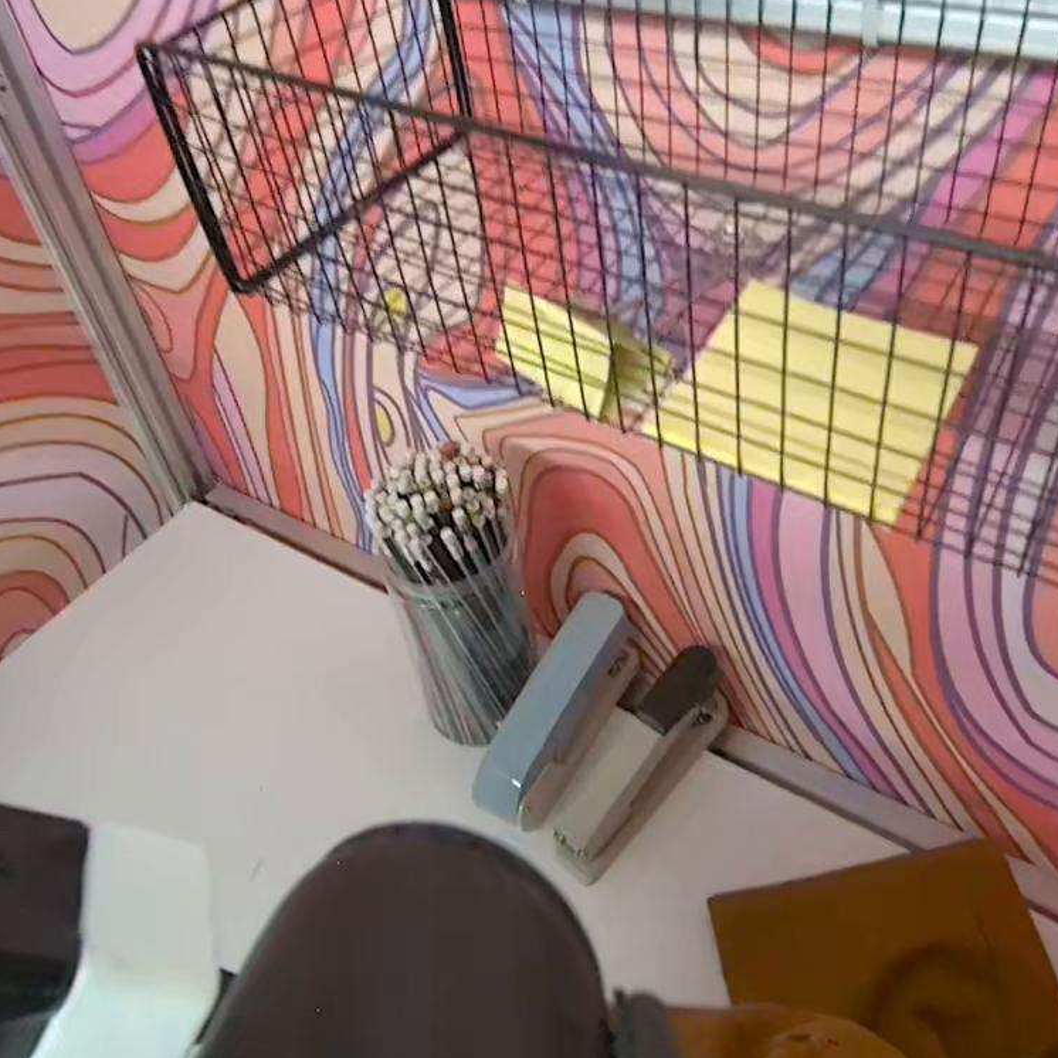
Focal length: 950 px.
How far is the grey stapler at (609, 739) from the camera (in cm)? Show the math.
True span ≈ 11.0 cm
Opposite edges: (526, 684), (673, 782)
Span in the image = √((673 - 526)² + (782 - 684)²) = 177 px
Distance from the camera = focal length · true span / span in the image = 950 · 11.0 / 177 = 59.0 cm
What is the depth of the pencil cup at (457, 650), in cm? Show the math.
True span ≈ 7.7 cm
Opposite edges: (414, 663), (530, 630)
Span in the image = √((530 - 414)² + (663 - 630)²) = 121 px
Distance from the camera = focal length · true span / span in the image = 950 · 7.7 / 121 = 60.5 cm
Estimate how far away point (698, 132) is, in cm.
44.4
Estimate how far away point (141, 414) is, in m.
0.824
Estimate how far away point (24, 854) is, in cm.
13.8
